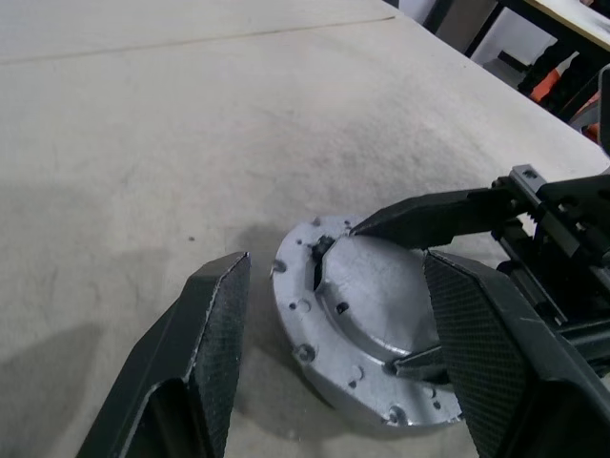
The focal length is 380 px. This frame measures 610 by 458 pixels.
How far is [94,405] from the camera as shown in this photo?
77 millimetres

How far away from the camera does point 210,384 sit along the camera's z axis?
67 millimetres

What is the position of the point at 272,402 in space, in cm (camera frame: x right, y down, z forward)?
(-0.9, 4.6, 10.0)

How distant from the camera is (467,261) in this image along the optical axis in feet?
0.32

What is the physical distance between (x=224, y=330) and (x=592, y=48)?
133.6cm

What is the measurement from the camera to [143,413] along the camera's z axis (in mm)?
54

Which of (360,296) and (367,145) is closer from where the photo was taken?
(360,296)

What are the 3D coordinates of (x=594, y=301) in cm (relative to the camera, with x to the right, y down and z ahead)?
(7.3, 1.8, 9.4)

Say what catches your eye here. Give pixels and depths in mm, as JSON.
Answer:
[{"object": "short round silver motor housing", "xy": [329, 388], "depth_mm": 98}]

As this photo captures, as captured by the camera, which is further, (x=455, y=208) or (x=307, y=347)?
(x=455, y=208)

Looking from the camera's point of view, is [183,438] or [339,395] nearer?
[183,438]

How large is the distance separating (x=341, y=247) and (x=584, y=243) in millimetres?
69

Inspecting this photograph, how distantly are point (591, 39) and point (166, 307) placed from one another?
4.387 ft

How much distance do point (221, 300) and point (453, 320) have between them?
0.06 m

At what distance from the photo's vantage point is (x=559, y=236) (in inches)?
4.45

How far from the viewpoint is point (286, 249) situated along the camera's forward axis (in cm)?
12.0

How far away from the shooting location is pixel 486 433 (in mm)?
69

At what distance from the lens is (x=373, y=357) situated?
0.10 m
